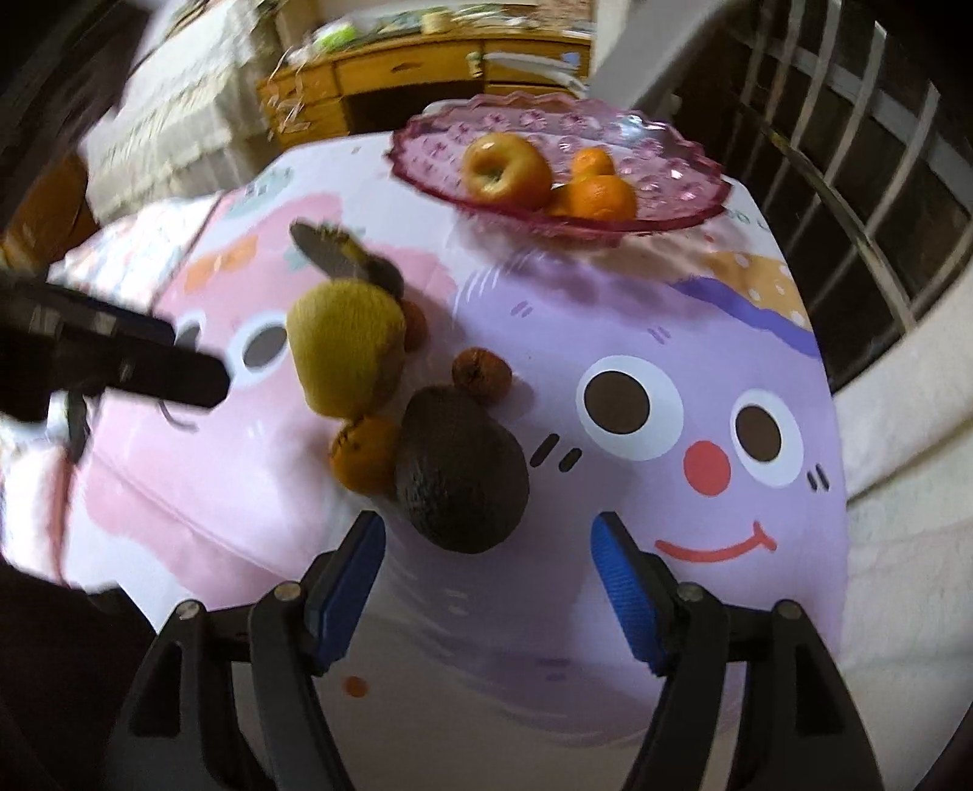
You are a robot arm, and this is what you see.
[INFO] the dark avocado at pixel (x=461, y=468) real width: 5.6cm.
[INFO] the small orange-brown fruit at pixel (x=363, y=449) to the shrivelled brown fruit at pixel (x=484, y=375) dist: 7.1cm.
